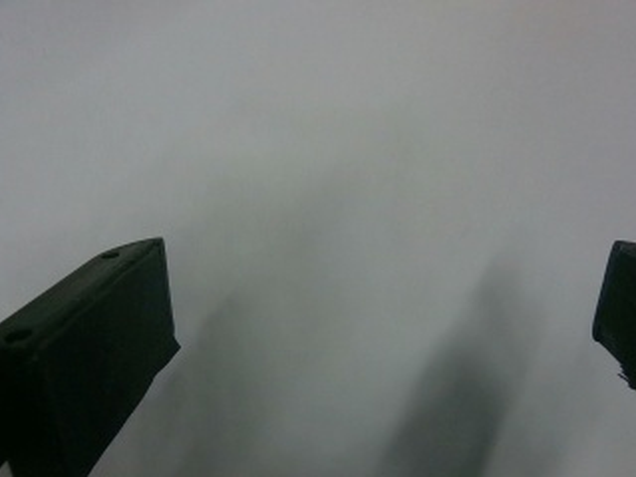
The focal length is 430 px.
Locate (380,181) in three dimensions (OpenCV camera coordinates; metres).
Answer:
(0.020, -0.018, 0.137)

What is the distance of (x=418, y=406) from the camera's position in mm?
108

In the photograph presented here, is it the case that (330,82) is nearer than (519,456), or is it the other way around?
(519,456)

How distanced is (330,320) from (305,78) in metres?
0.088

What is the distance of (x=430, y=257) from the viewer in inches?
5.01

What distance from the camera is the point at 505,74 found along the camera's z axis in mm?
167

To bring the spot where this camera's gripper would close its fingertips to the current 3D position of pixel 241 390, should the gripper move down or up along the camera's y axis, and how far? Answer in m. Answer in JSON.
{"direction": "down", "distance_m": 0.029}

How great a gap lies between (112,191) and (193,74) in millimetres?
51

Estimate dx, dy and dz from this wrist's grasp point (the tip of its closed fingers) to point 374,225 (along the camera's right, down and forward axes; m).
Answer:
(0.001, -0.011, 0.017)

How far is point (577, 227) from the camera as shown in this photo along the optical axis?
13.8 cm

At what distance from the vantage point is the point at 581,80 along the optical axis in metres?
0.170

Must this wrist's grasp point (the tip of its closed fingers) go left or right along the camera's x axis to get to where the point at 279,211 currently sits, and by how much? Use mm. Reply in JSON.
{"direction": "left", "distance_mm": 27}

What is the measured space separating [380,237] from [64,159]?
0.095m

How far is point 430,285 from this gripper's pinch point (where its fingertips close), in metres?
0.021

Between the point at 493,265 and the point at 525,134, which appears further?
the point at 525,134

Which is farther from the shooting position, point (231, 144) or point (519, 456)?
point (231, 144)

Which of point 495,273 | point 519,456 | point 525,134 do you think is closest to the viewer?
point 519,456

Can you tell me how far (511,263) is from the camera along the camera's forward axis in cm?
12.9

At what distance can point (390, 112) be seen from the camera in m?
0.151

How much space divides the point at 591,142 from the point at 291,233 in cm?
11.9

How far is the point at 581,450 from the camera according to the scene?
0.107 m

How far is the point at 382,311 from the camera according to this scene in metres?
0.119

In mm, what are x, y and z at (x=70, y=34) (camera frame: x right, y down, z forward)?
(-84, -69, 151)

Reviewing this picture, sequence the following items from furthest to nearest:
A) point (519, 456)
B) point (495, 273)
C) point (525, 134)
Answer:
point (525, 134) → point (495, 273) → point (519, 456)

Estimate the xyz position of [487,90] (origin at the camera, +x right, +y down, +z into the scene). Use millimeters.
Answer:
(65, -57, 161)

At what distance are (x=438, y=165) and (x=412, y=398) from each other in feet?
0.247

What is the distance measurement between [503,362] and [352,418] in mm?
45
